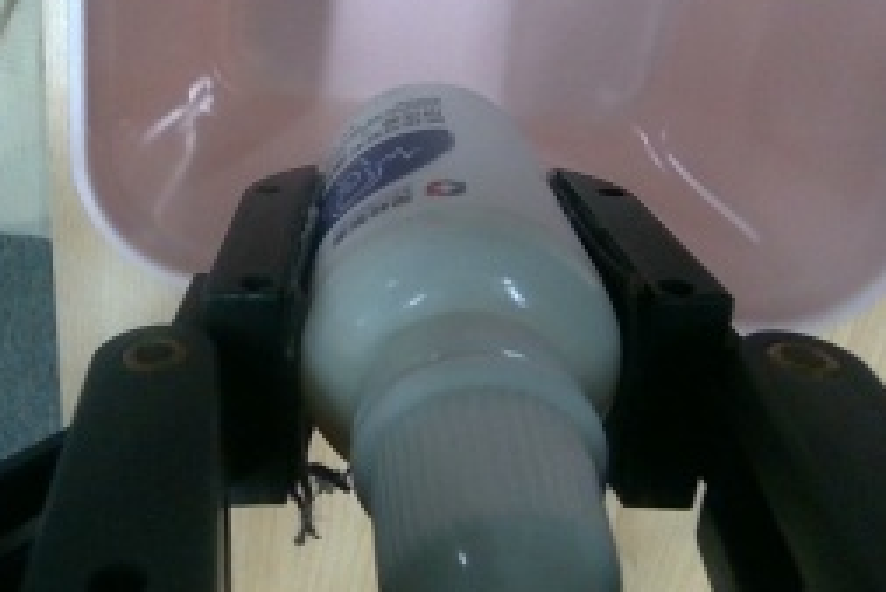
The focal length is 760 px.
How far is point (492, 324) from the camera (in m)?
0.070
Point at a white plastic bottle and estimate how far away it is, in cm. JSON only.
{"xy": [464, 331], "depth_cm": 6.9}
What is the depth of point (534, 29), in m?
0.250
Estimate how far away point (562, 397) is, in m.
0.066
